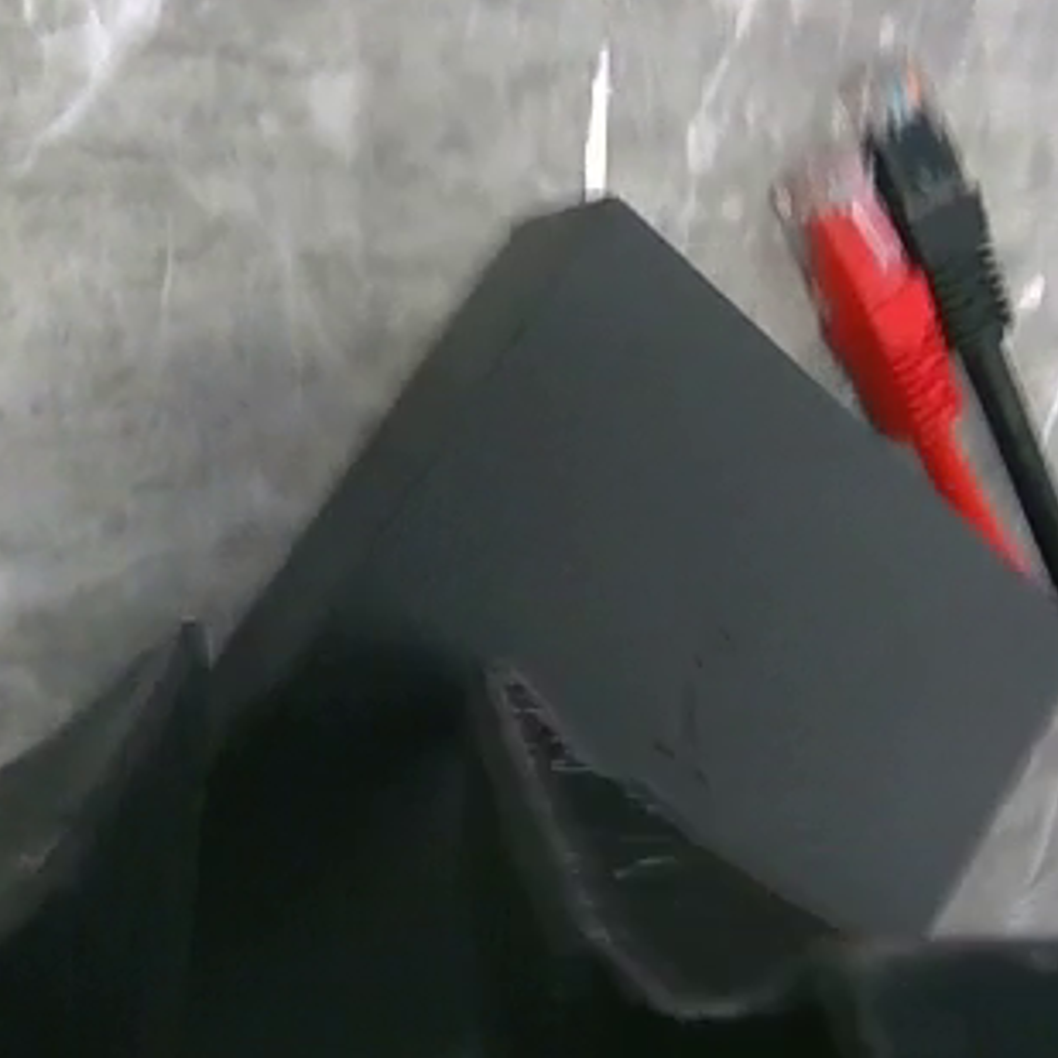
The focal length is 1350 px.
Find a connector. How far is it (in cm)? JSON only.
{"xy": [867, 292], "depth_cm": 18.9}
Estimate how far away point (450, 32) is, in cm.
17.3
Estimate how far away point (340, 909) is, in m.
0.148
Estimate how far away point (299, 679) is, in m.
0.144
